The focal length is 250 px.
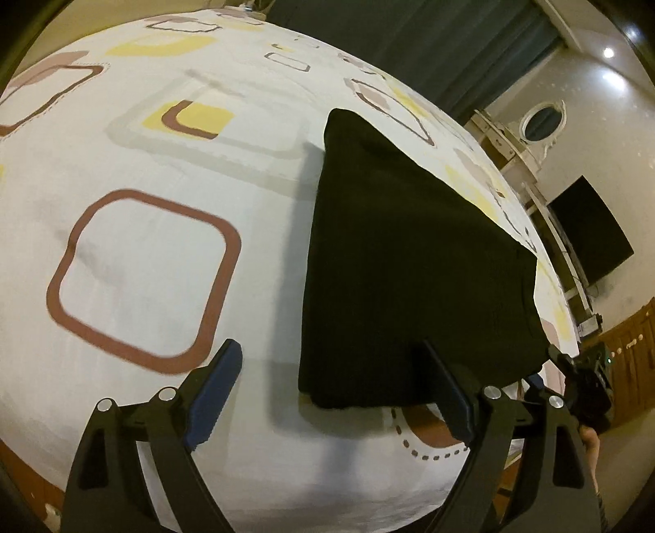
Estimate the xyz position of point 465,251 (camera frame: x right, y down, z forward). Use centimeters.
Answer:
(11.6, -1.9, 19.1)

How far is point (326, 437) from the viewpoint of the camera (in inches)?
4.35

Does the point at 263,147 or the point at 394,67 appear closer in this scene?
the point at 263,147

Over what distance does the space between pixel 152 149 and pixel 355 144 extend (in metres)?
0.171

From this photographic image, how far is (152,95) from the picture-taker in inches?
6.87

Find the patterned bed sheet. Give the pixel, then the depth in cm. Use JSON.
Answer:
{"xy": [143, 254], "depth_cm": 11.1}

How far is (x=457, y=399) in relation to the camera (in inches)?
2.89

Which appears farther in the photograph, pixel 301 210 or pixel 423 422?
pixel 301 210

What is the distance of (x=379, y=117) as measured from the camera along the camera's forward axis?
1.402 ft

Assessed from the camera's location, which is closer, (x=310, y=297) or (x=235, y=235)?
(x=310, y=297)

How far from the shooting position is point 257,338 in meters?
0.122

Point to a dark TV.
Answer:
[590, 230]

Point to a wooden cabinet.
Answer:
(631, 340)

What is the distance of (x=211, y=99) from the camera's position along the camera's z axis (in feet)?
0.703

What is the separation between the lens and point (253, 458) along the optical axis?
0.090 metres

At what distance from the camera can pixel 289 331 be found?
133 mm

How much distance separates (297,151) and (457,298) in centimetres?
19.6

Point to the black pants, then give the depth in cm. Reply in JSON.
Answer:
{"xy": [409, 263], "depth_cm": 15.7}

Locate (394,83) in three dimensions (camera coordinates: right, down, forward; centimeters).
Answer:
(31.5, -93.2, 93.9)

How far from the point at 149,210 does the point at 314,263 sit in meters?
0.110

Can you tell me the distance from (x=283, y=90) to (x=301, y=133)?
0.438 ft
